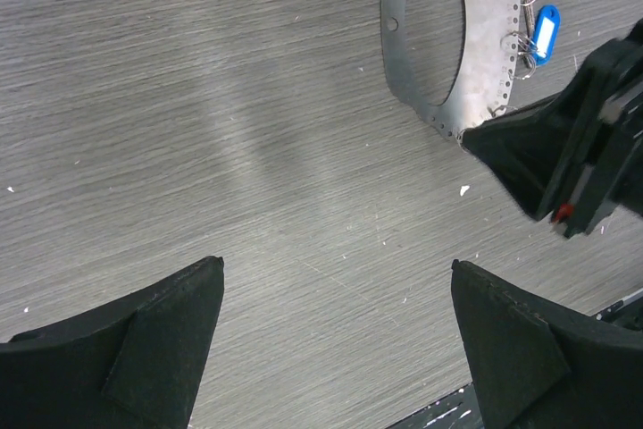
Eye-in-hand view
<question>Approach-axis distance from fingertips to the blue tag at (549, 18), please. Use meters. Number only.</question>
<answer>0.242</answer>
